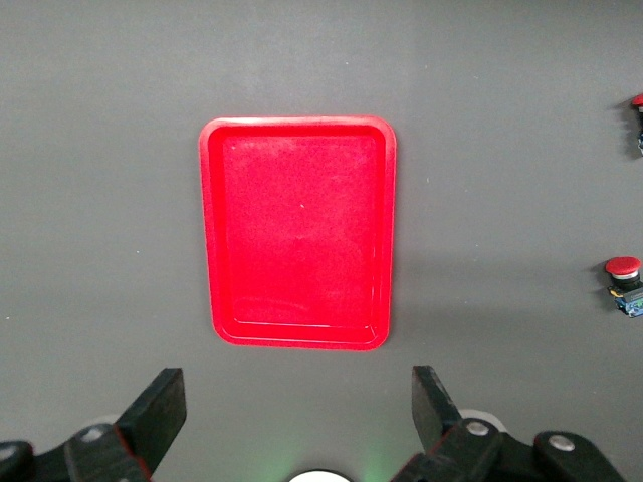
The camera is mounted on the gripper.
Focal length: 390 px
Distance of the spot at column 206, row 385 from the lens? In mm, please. ~649 mm.
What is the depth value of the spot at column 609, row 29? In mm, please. ~470 mm.
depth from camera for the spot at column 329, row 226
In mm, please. ~562 mm.
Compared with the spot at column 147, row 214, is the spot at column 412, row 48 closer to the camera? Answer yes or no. Yes.
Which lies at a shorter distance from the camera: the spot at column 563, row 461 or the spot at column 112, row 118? The spot at column 563, row 461.
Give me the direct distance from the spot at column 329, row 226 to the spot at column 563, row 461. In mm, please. ~481 mm.
